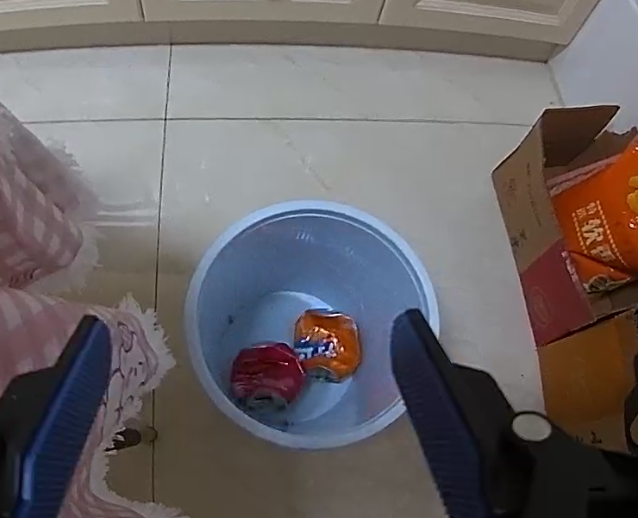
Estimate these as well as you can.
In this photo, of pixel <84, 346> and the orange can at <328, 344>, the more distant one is the orange can at <328, 344>.
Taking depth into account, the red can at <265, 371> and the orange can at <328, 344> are 9.4 cm apart.
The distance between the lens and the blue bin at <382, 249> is 56.5 cm.
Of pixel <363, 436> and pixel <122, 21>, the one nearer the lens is pixel <363, 436>.
